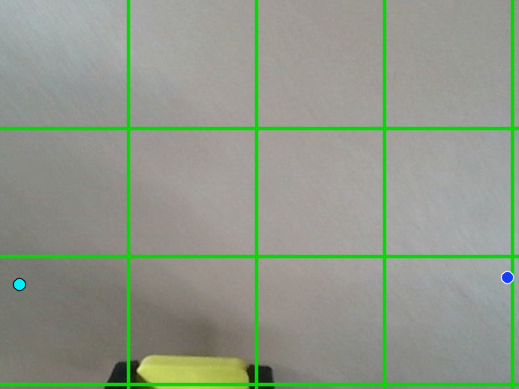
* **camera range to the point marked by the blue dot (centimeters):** 17.9
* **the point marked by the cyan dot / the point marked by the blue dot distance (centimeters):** 17.2
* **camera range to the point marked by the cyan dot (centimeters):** 17.6
